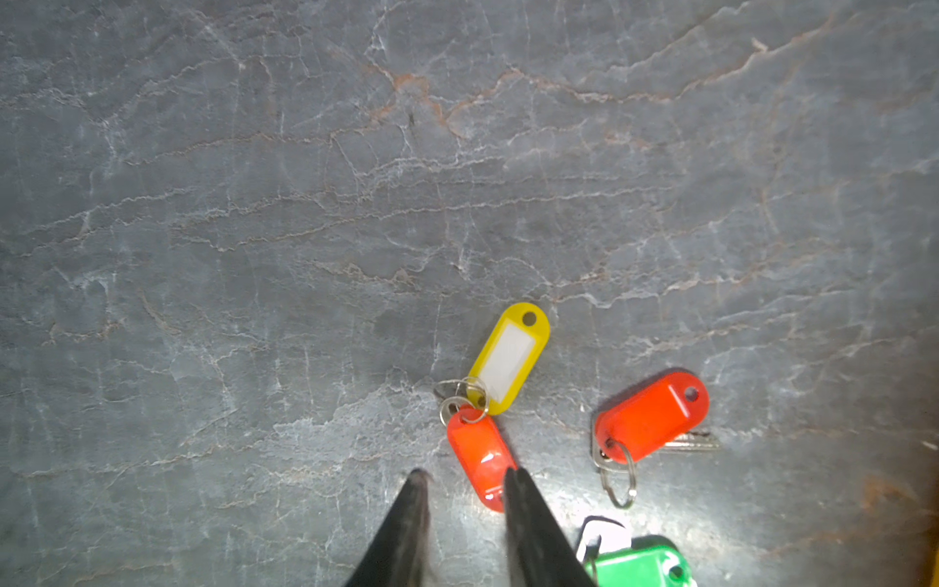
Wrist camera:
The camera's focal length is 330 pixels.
How long is a straight line from the fingertips to the red-tagged key at 666,408? Answer: 9.4cm
